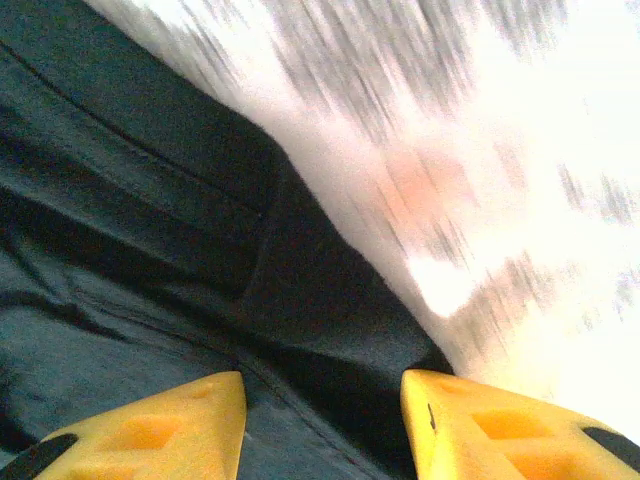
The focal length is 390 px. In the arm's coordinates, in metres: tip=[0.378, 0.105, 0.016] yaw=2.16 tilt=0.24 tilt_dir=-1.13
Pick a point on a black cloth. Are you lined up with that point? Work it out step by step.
Black cloth: pixel (151, 150)
Spot straight below the gripper: (328, 385)
Gap right in the image: about -0.036 m
Gap up in the image: about 0.056 m
Image right, in the arm's axes = (cos(yaw), sin(yaw)) = (cos(2.16), sin(2.16)) = (-0.556, 0.831)
Image up, in the arm's axes = (-sin(yaw), cos(yaw)) = (-0.831, -0.556)
Move = gap right * image right + gap up * image up = -0.036 * (-0.556, 0.831) + 0.056 * (-0.831, -0.556) = (-0.027, -0.061) m
Goal = tip + move = (0.378, 0.105) + (-0.027, -0.061) = (0.351, 0.044) m
Length of the move = sqrt((-0.027)^2 + (-0.061)^2) = 0.067 m
Lined up (within 0.02 m)? 0.067 >= 0.02, so no
